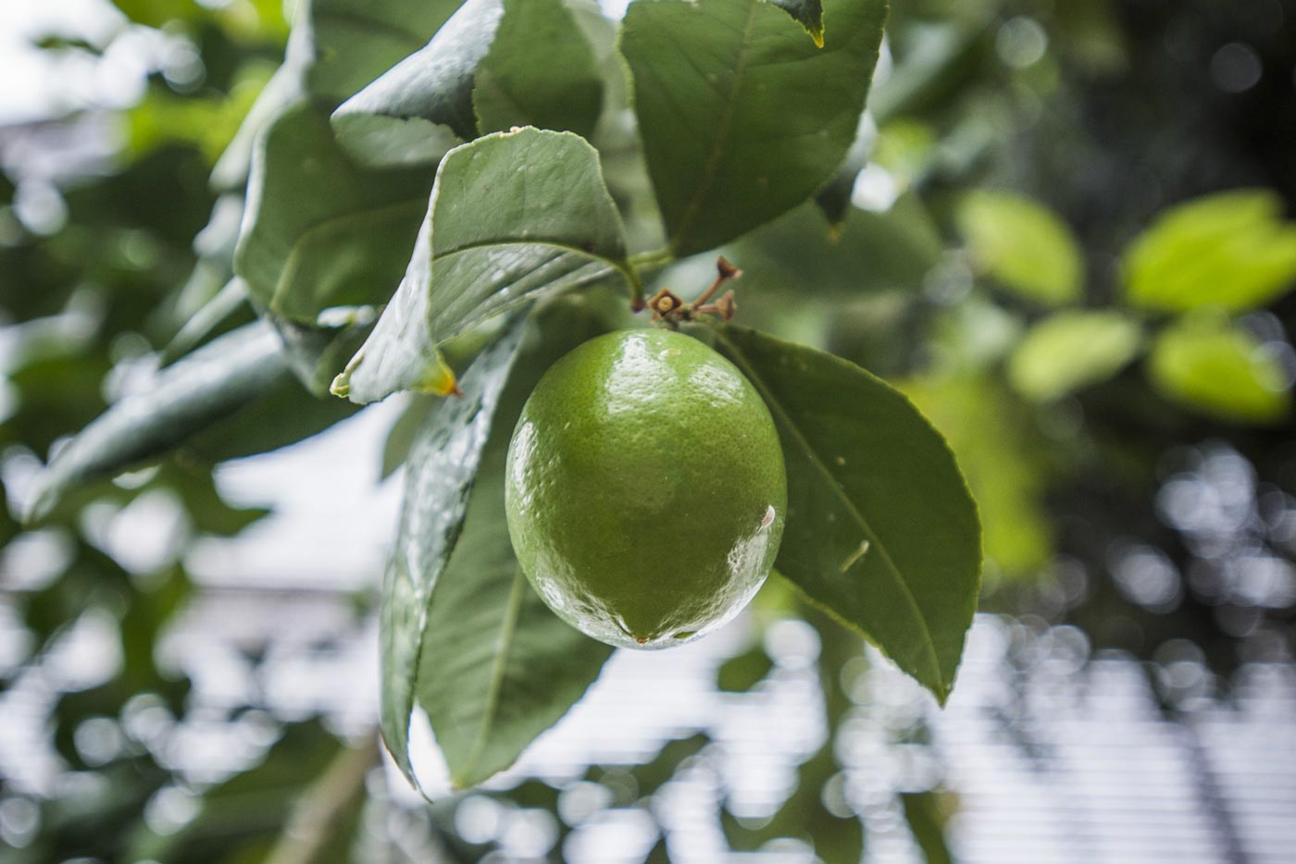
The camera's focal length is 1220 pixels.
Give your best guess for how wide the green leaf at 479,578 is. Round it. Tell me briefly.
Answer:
5 centimeters wide.
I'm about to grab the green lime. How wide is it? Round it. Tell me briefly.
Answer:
roughly 5 centimeters
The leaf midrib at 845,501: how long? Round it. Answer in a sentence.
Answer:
It's 8 centimeters long.
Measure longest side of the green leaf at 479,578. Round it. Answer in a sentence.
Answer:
It comes to about 10 centimeters.
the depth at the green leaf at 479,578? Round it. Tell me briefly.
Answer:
27 centimeters.
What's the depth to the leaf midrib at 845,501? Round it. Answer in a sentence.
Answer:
I'd estimate 24 centimeters.
